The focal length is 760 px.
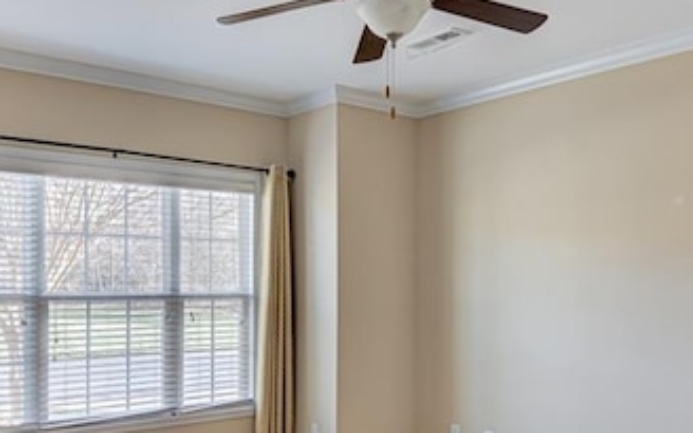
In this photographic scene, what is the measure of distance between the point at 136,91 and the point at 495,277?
2.58 m

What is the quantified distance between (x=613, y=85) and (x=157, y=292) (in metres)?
3.00

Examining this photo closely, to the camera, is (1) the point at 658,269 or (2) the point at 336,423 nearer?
(1) the point at 658,269

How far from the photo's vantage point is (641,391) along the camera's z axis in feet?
13.5

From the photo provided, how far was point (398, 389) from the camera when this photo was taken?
5.30 metres

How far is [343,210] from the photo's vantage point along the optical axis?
5.09m

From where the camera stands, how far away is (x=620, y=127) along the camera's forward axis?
431cm

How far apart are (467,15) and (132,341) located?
2926mm

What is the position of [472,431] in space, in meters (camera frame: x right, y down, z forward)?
(0.84, 1.44, 4.98)

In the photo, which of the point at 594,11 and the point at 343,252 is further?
the point at 343,252

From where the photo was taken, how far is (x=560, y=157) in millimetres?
4610

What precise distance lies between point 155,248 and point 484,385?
2.32 meters

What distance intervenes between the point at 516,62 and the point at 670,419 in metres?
2.16

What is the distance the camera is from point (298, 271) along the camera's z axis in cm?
532

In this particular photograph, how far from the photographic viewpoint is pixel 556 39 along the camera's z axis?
4082mm

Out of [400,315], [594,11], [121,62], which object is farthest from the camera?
[400,315]

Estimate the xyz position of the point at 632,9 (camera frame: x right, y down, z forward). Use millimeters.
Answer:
(1334, -958, 3657)

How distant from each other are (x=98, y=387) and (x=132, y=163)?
1392 millimetres

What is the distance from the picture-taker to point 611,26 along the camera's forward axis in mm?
3888

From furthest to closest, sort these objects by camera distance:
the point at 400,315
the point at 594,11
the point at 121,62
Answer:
1. the point at 400,315
2. the point at 121,62
3. the point at 594,11

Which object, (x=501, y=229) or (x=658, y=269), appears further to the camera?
(x=501, y=229)

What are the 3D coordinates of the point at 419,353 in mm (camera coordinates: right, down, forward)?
(524, 997, 5414)

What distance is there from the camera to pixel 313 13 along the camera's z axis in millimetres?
3669
